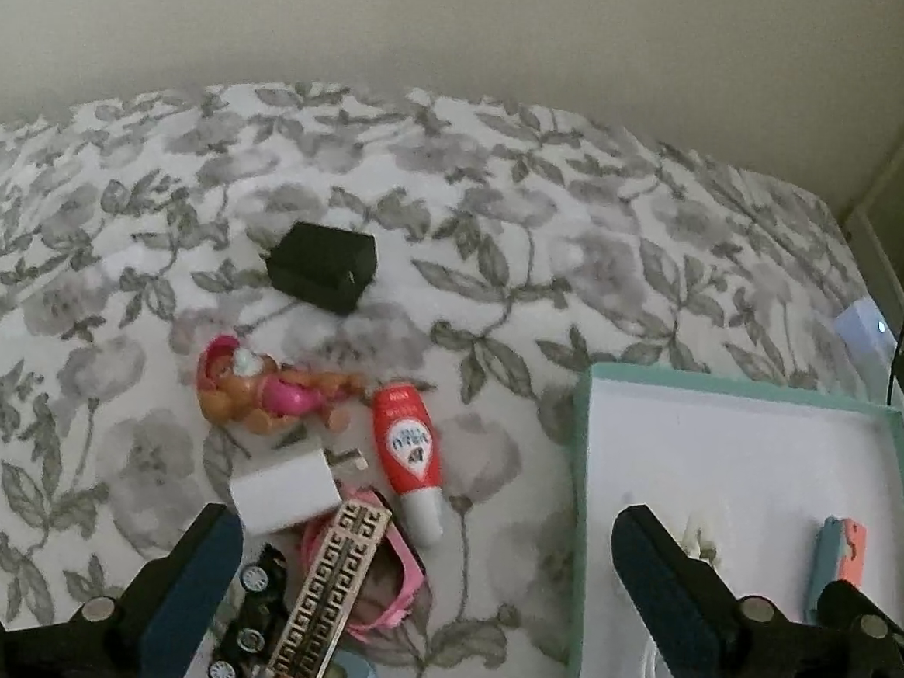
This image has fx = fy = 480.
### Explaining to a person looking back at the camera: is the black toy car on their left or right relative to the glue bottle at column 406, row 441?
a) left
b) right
b

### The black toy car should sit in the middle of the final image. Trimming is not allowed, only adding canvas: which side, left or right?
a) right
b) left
b

